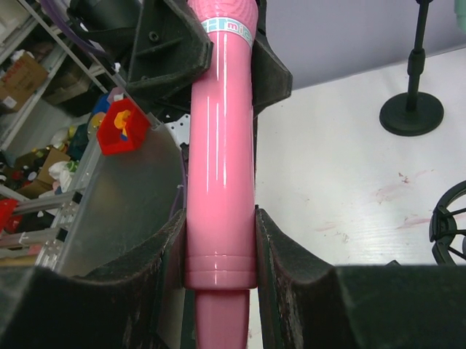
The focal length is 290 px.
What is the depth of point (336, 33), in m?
0.65
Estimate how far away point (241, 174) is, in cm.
12.8
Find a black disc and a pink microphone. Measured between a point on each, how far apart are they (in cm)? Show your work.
Black disc: pixel (398, 121), depth ≈ 55.4 cm
Pink microphone: pixel (220, 245), depth ≈ 11.6 cm
Gap in the image plane ≈ 35.2 cm
Depth gap = 55.4 − 11.6 = 43.8 cm
Distance = √(gap in the image plane² + depth gap²) = √(35.2² + 43.8²) = 56.2 cm
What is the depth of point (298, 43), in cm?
67.8
